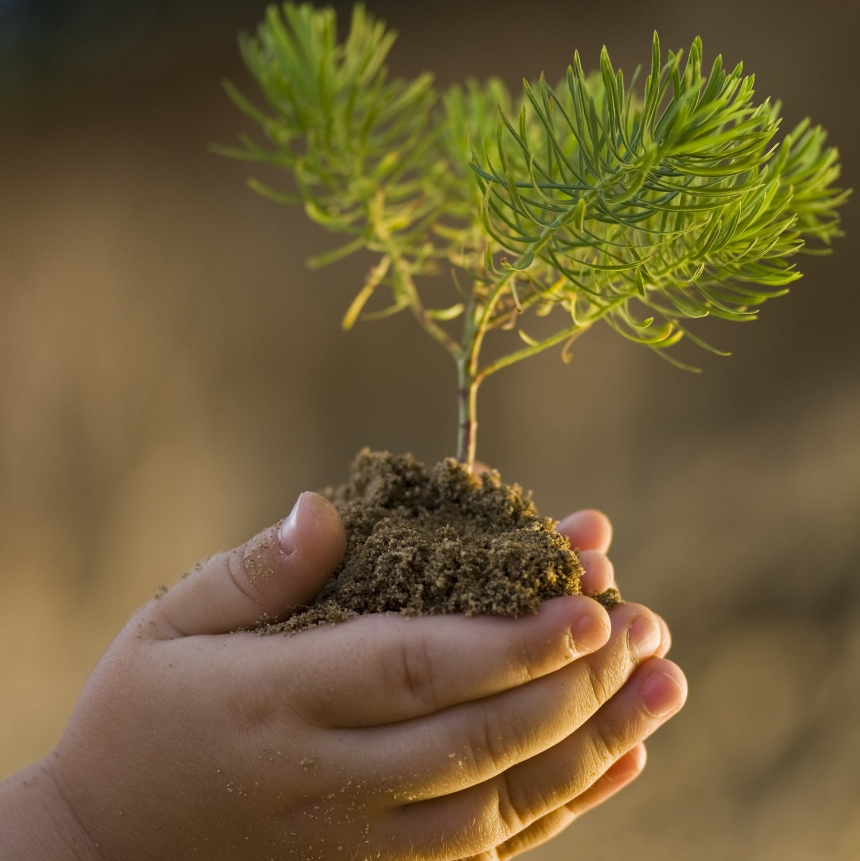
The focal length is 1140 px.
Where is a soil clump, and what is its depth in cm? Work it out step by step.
Pixel: (437, 546)
Endpoints: (262, 627), (616, 593)
Span in the image = √((616 − 262)² + (627 − 593)²) = 356 px
Real span ≈ 6.0 cm
Distance = focal length × real span / span in the image = 1140 × 6.0 / 356 = 19.2 cm
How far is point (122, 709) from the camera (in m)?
0.200
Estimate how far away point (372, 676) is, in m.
0.179
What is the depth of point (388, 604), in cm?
19.0
